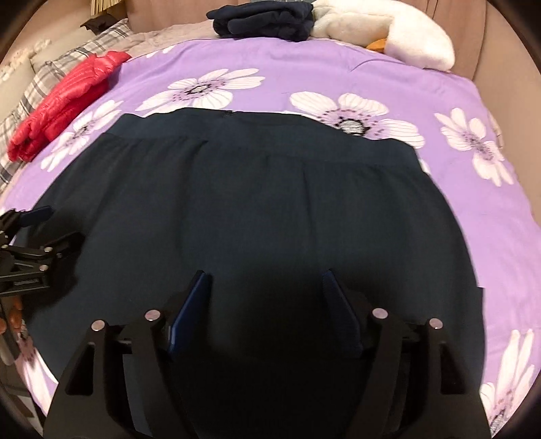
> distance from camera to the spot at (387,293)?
roughly 104 millimeters
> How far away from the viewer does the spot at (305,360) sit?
roughly 90 millimeters
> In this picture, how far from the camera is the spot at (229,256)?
roughly 125 millimeters
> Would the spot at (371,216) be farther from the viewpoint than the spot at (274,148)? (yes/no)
no
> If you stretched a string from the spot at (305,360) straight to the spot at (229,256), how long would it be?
roughly 76 millimeters
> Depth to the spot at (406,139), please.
roughly 237 millimeters
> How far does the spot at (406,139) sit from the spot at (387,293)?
roughly 246 millimeters
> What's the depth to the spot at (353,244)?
roughly 125 millimeters
